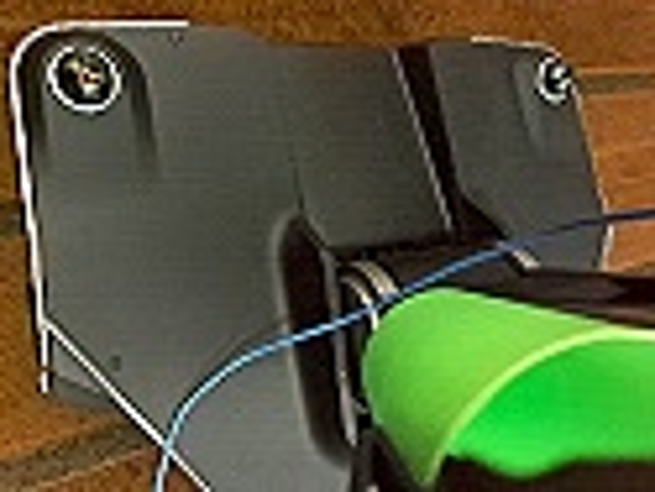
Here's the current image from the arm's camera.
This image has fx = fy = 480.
How far does the camera sit from the surface at column 107, row 379? Use cm. Roughly is fine. Return JSON.
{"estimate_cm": 36}
I need to know which is nearer the camera, the surface at column 552, row 342 or the surface at column 196, row 300. Return JSON.
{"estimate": "surface at column 552, row 342"}
Tell me the distance from the camera to the surface at column 180, row 201. Use cm. Roughly is fine. Return JSON.
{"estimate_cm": 40}
Depth estimate for the surface at column 212, row 337, please. Use cm. Roughly is fine. Return JSON.
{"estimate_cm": 39}
How much distance separates the camera from the surface at column 81, row 332? Use cm. Roughly is fine. Return JSON.
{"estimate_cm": 36}
distance from the surface at column 552, row 342 to the surface at column 107, row 379? Use cm. Roughly is fine. Return JSON.
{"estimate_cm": 33}
